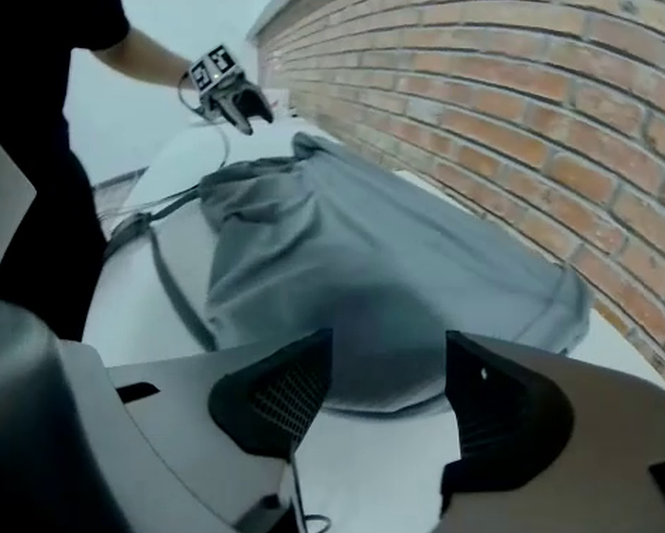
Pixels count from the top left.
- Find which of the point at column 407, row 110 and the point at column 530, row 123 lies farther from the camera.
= point at column 407, row 110
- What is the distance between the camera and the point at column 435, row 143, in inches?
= 15.6
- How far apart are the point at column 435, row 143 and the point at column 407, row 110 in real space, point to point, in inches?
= 5.0
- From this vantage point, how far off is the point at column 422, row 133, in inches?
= 16.4
